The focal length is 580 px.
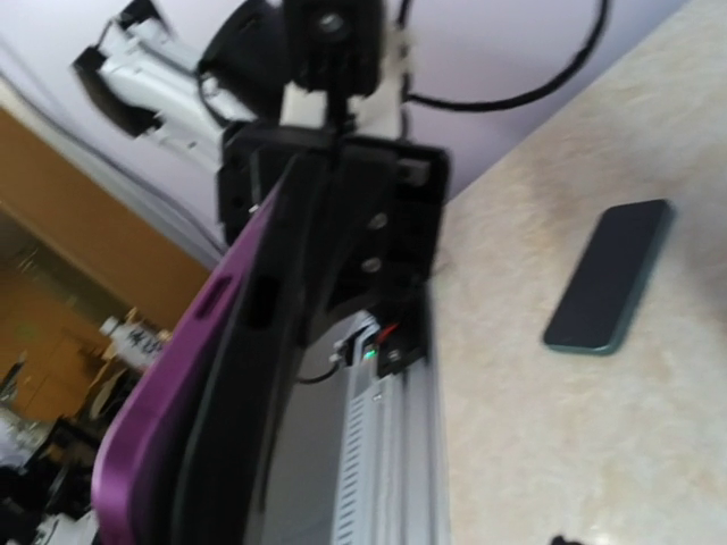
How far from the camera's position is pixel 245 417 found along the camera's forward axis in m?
0.093

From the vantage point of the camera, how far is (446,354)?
0.550 metres

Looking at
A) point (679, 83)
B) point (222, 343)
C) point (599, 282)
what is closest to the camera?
point (222, 343)

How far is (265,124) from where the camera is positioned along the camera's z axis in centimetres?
24.5

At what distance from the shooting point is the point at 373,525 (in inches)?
18.10

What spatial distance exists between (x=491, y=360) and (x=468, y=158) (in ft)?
1.259

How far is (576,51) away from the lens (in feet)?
2.300

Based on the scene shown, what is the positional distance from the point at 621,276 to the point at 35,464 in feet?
11.019

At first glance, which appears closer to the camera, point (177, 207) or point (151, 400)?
point (151, 400)

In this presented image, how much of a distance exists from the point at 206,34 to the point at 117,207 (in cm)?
105.9

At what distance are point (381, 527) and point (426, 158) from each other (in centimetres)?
33.2

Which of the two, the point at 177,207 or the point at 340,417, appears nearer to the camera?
the point at 340,417

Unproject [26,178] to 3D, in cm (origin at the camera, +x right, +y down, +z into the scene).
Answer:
(-96.4, -27.4, 153.9)

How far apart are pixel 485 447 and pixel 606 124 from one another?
37.8 cm

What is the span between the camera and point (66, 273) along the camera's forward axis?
5175 mm

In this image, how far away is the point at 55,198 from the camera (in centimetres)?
157.3

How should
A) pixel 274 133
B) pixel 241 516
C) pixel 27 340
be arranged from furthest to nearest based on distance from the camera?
pixel 27 340 > pixel 274 133 > pixel 241 516

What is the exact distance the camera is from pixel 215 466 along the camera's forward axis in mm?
85

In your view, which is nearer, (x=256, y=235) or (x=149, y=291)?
(x=256, y=235)

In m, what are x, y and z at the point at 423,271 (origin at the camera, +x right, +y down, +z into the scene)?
(0.029, 0.000, 0.257)

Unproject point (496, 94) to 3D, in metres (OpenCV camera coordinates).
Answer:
(0.185, -0.237, 0.743)

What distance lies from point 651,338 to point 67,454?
3418 millimetres

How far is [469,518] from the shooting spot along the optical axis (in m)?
0.389
